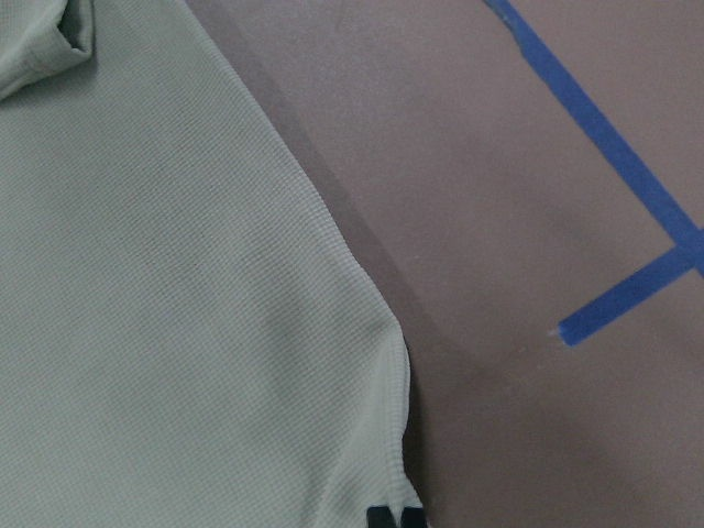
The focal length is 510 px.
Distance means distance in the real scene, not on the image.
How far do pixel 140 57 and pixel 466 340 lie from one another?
7.65 inches

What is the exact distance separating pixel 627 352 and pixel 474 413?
6.0cm

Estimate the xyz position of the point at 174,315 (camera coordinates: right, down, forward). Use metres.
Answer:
(-0.075, 0.022, 0.213)

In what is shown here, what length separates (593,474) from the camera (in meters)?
0.181

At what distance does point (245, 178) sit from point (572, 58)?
0.469ft

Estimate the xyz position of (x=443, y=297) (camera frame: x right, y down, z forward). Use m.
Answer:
(0.035, 0.014, 0.199)

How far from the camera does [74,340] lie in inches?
8.65

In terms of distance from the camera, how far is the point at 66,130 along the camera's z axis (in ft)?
0.776

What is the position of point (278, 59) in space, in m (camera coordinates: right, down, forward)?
(-0.033, -0.090, 0.226)

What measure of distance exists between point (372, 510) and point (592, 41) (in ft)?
0.639

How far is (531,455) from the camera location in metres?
0.185

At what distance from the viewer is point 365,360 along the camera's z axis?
19.6cm

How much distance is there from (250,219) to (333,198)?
0.120 feet

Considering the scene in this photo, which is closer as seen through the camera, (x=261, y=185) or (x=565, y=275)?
(x=565, y=275)

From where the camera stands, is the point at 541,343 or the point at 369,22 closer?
the point at 541,343

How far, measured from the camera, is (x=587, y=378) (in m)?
0.186

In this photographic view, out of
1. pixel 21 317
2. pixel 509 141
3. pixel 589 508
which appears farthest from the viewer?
pixel 21 317

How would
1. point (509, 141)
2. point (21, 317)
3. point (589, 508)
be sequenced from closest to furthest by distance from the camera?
point (589, 508), point (509, 141), point (21, 317)

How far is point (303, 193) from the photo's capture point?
21.0cm

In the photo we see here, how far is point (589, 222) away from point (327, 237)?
101 mm

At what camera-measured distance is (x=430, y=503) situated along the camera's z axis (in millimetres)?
188

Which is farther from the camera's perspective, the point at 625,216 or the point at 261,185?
the point at 261,185

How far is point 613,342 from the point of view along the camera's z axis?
18.7 cm
